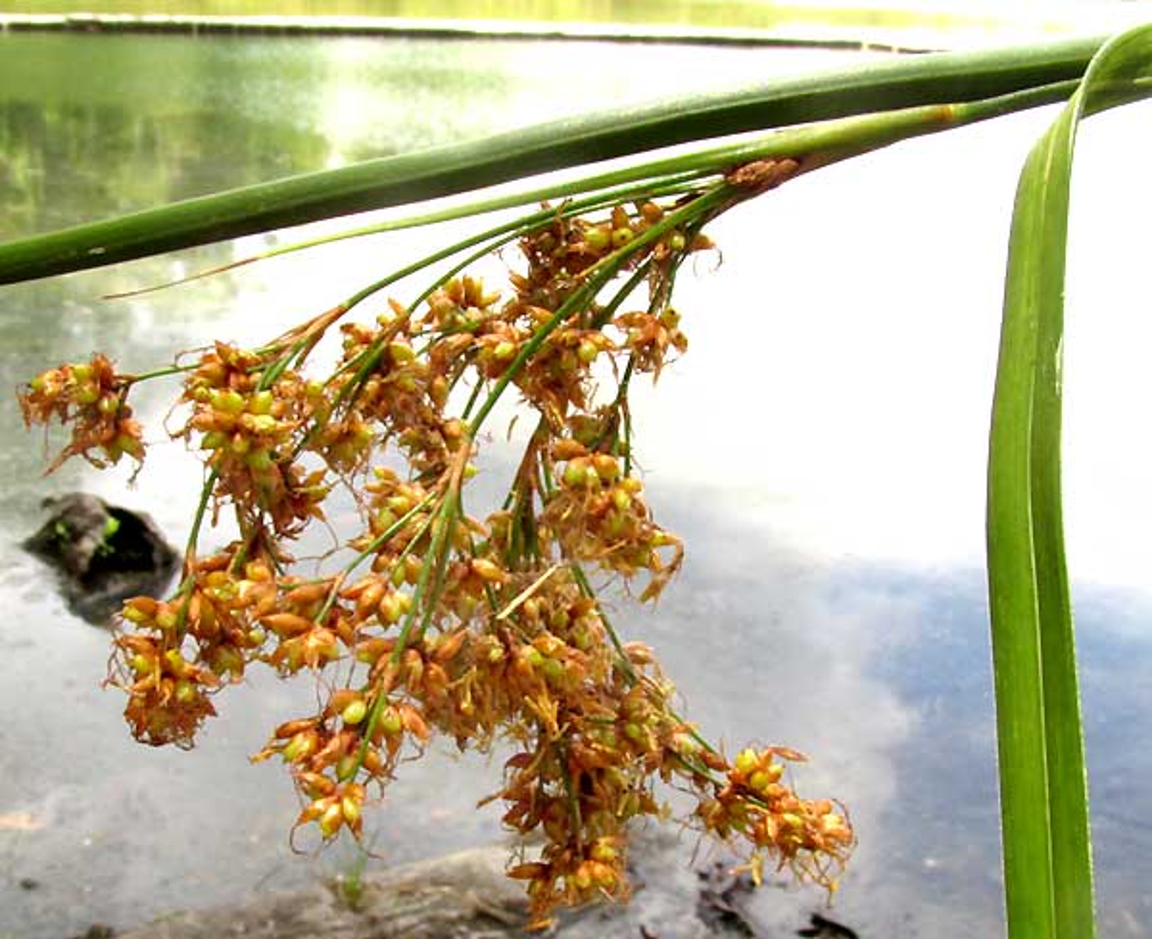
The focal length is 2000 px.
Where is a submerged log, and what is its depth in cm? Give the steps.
Location: (102, 553)
Edges: (43, 525), (166, 584)
Apparent size = √((166 - 43)² + (584 - 525)²) = 136 px
True size ≈ 13.0 cm
Distance = focal length · true size / apparent size = 2000 · 13.0 / 136 = 191.2 cm
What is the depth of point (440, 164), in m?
0.674
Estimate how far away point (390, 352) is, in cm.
75.0
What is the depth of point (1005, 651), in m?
0.622
